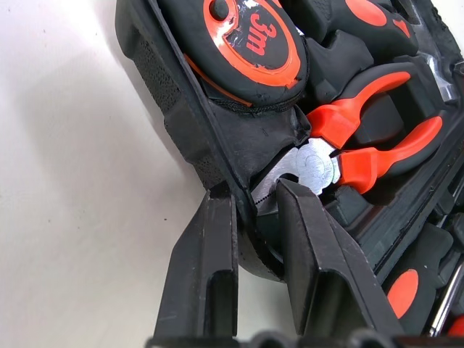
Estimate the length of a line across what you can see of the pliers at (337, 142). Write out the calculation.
Physical span ≈ 4.3 cm
Endpoints: (318, 107), (364, 192)
Apparent span = sqrt((364 - 318)^2 + (192 - 107)^2) = 97 px
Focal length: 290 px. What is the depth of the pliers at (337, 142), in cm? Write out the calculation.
Distance from the camera = focal length * physical span / apparent span = 290 * 4.3 / 97 = 12.9 cm
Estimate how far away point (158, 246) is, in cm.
10.1
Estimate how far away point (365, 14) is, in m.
0.14
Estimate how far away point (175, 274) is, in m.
0.06
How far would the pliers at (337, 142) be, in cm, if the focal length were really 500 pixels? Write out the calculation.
Distance from the camera = focal length * physical span / apparent span = 500 * 4.3 / 97 = 22.2 cm
